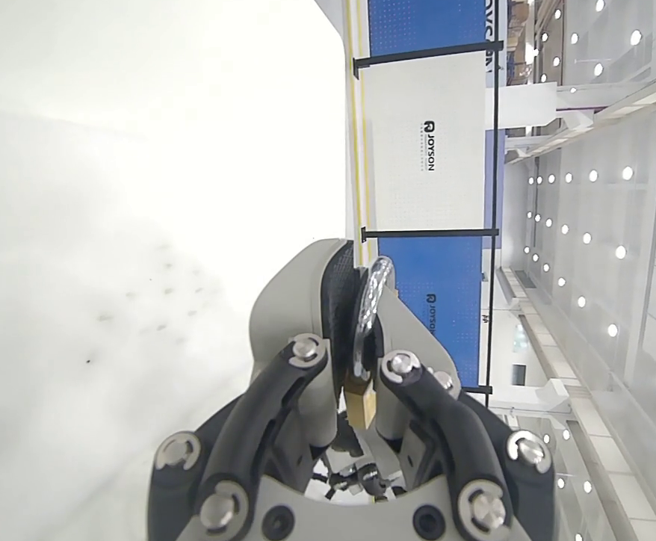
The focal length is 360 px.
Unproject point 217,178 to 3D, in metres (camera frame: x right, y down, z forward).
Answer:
(-0.090, -0.076, 0.303)

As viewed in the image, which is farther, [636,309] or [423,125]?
[636,309]

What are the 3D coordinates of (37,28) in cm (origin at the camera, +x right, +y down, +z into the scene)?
(-13.6, -11.3, 16.9)

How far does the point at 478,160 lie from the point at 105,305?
2853 mm

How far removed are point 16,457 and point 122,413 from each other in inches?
2.37

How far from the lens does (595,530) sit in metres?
6.542

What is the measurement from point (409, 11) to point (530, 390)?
959.3cm

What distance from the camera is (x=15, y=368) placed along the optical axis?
0.172 meters

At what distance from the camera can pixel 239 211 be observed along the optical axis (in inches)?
13.21

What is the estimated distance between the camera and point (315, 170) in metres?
0.501

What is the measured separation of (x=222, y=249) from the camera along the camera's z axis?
1.038 feet

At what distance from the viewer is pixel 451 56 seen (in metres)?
2.449

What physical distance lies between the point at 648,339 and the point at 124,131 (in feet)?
35.180

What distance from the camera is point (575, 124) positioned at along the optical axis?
28.587 ft

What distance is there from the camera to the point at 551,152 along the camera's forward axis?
35.743 ft

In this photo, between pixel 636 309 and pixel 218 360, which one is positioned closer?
pixel 218 360
